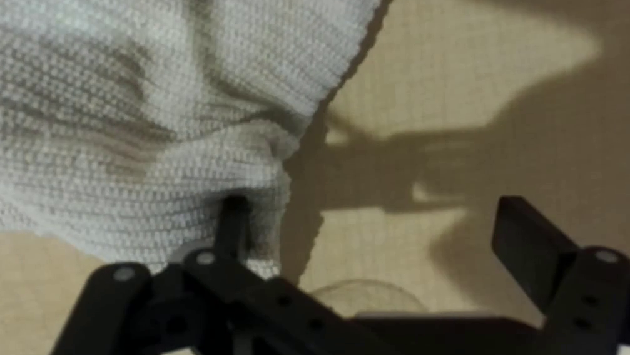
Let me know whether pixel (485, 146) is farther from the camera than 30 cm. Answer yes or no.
no
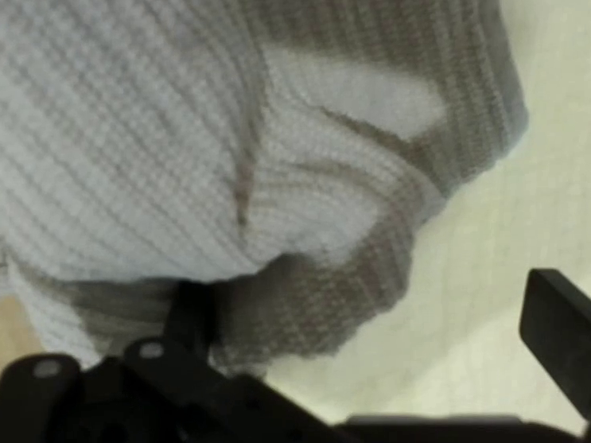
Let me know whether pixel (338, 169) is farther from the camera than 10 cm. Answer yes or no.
yes
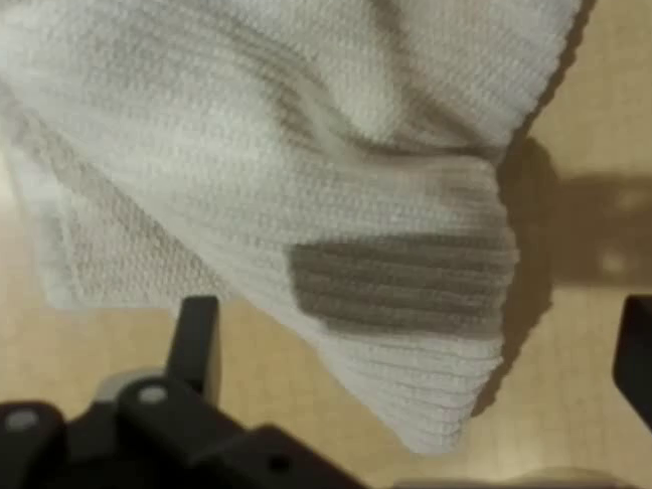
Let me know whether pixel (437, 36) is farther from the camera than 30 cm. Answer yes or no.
no
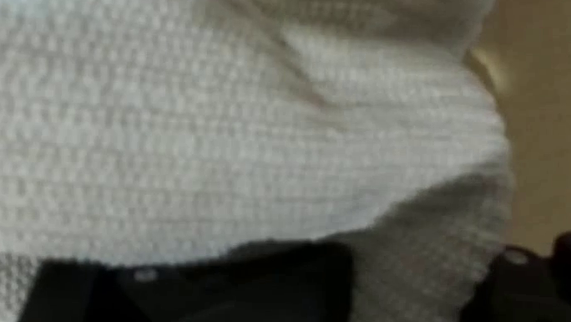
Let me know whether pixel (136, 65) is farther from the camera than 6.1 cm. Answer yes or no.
yes
